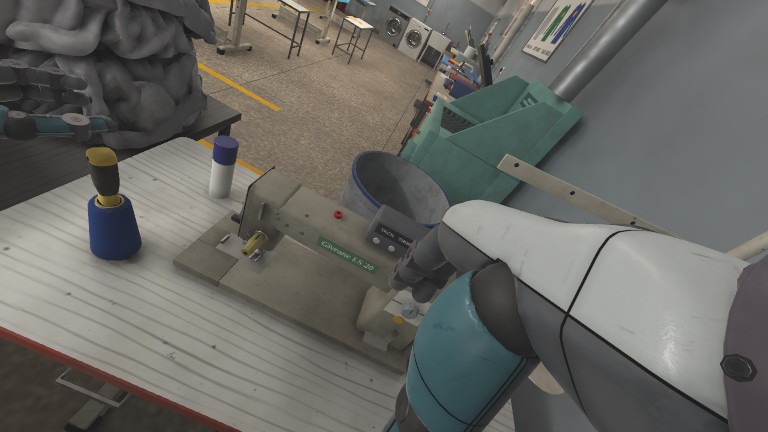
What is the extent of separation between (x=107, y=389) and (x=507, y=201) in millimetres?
1968

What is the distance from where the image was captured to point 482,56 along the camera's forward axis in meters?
2.81

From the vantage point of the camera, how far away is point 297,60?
3909mm

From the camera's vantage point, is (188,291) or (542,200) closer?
(188,291)

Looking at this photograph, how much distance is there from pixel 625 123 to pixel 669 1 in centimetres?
69.5

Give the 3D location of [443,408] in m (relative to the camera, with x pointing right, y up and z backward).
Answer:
(0.020, -0.064, -0.095)

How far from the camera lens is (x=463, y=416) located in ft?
0.31

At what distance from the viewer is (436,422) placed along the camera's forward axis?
0.10 meters

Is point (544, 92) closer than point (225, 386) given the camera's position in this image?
No

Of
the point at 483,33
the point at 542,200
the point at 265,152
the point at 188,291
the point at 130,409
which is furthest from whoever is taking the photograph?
the point at 483,33

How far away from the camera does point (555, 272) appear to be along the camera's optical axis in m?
0.08

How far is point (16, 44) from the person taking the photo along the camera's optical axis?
59.5cm

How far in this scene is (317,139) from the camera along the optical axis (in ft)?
8.77

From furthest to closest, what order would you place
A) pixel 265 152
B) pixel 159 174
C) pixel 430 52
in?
pixel 430 52, pixel 265 152, pixel 159 174

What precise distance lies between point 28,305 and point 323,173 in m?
1.97

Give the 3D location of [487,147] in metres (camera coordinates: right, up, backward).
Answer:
(0.565, 0.374, -1.558)

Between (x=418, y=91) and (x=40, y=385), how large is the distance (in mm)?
6053

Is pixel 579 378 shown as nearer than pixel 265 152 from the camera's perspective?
Yes

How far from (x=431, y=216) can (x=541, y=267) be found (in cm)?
125.4

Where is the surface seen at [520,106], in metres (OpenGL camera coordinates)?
(0.957, 0.768, -2.001)

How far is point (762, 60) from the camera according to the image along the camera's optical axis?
0.81m

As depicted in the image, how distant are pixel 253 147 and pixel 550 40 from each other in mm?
2703

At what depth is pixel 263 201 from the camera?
48.3cm
